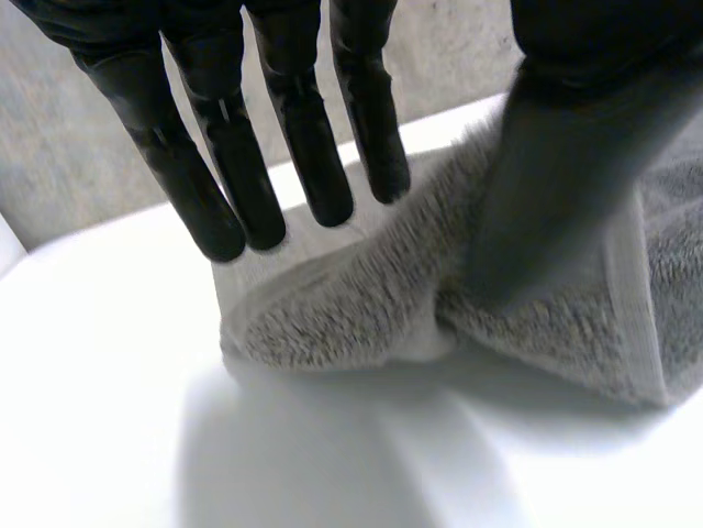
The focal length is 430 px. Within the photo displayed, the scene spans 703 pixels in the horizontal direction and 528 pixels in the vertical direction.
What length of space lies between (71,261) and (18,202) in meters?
0.19

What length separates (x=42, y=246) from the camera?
581 millimetres

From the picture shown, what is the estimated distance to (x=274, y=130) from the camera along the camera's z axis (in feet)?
2.09

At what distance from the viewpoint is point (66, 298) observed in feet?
1.20

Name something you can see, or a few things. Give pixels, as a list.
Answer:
- towel [363,314]

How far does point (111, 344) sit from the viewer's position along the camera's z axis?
273mm

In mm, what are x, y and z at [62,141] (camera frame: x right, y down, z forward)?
(-383, -167, 564)

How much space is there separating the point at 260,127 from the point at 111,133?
0.656 feet

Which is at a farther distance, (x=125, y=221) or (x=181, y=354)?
(x=125, y=221)

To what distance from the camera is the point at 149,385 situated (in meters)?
0.23

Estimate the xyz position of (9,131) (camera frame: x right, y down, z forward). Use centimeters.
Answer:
(-43.6, -17.3, 54.3)

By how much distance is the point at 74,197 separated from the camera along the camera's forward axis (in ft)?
1.95

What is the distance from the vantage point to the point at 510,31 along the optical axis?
0.69m

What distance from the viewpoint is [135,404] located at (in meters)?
0.22

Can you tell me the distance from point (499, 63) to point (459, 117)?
147 millimetres

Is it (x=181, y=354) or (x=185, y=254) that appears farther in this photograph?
(x=185, y=254)

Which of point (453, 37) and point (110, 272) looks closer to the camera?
point (110, 272)

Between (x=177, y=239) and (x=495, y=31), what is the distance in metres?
0.58
